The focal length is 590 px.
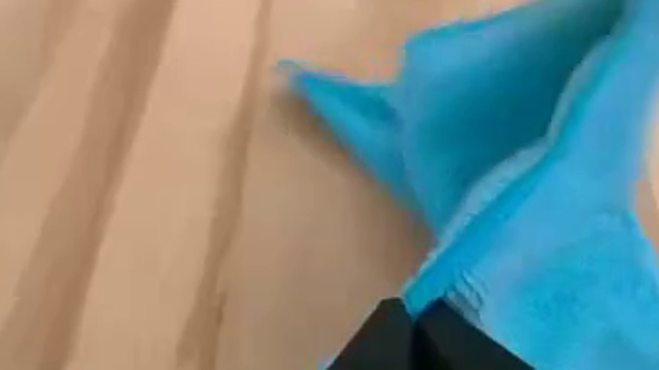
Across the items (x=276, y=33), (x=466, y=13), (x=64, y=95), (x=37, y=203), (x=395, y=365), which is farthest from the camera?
(x=466, y=13)

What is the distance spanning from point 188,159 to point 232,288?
63mm

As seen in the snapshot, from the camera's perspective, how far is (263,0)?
12.57 inches

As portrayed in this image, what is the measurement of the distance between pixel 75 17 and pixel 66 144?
8.1 centimetres

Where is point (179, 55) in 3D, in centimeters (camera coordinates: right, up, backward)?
(-7.0, 6.1, -28.5)

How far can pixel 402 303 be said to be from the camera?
102mm

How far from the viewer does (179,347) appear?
199mm

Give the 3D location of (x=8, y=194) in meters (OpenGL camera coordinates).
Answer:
(-0.121, -0.004, -0.227)

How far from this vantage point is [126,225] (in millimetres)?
225

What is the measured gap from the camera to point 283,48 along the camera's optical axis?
29.8 cm

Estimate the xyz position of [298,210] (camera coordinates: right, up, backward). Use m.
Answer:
(-0.012, -0.011, -0.239)

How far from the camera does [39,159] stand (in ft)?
0.78

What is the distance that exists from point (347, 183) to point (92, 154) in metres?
0.10

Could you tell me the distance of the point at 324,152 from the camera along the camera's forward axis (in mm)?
260

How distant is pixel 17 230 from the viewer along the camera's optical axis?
21.8cm

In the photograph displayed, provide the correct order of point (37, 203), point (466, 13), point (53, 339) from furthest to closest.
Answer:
point (466, 13) > point (37, 203) > point (53, 339)

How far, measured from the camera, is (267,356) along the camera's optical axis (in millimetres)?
201

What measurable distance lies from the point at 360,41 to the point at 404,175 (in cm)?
9.5

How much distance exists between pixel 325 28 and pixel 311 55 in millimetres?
24

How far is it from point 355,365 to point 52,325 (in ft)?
0.52

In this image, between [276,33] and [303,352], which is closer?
[303,352]

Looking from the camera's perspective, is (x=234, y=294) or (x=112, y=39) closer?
(x=234, y=294)

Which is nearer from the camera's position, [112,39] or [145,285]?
[145,285]
